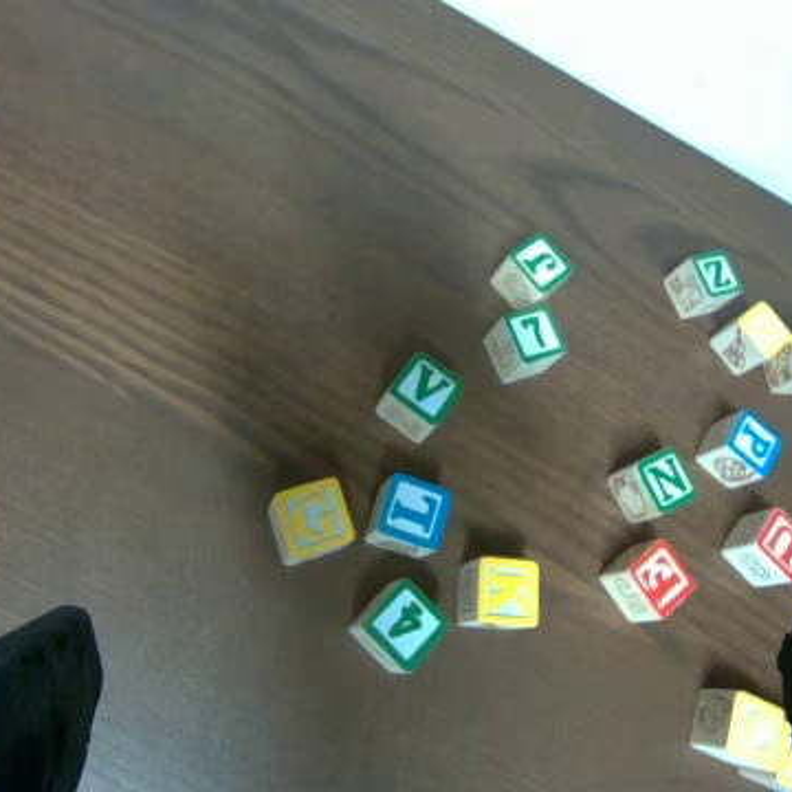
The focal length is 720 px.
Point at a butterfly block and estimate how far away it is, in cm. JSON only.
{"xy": [645, 581], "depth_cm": 35.7}
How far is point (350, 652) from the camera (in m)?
0.33
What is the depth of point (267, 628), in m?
0.33
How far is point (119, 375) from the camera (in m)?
0.34
